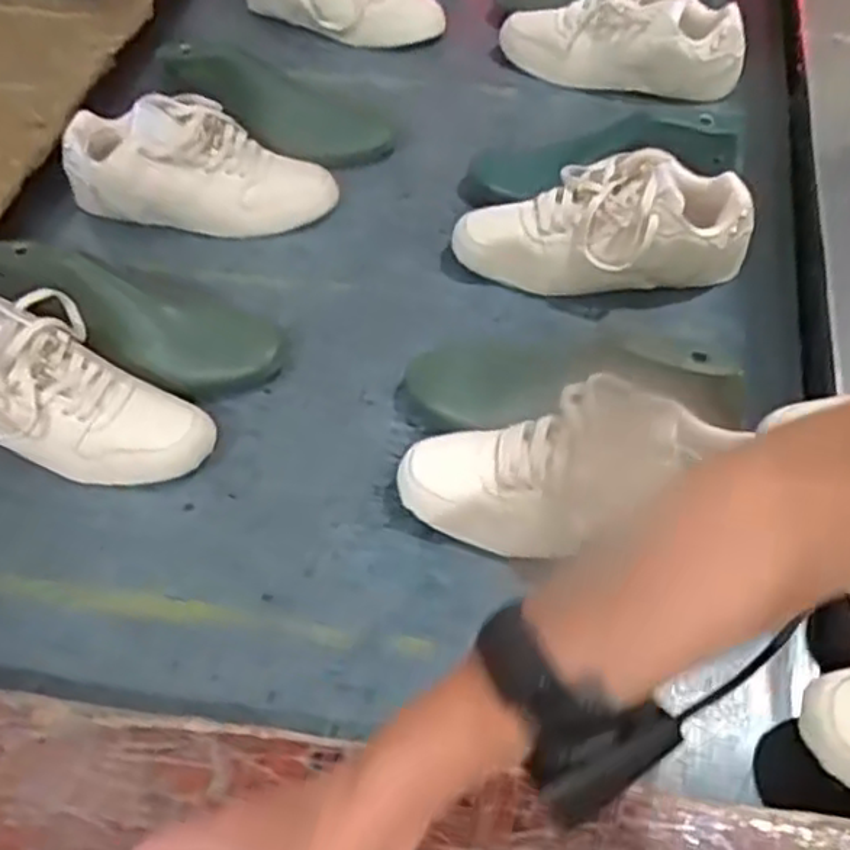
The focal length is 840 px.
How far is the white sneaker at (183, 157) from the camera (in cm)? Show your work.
Opposite edges: (61, 141), (338, 188)
Actual size across the view ~ 27.0 cm
Size in pixels = sqrt((338 - 61)**2 + (188 - 141)**2) = 281 px
Distance = focal length * actual size / size in pixels = 840 * 27.0 / 281 = 80.7 cm
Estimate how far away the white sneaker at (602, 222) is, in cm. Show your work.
Opposite edges: (451, 233), (755, 212)
Actual size across the view ~ 27.3 cm
Size in pixels = sqrt((755 - 451)**2 + (233 - 212)**2) = 305 px
Distance = focal length * actual size / size in pixels = 840 * 27.3 / 305 = 75.2 cm
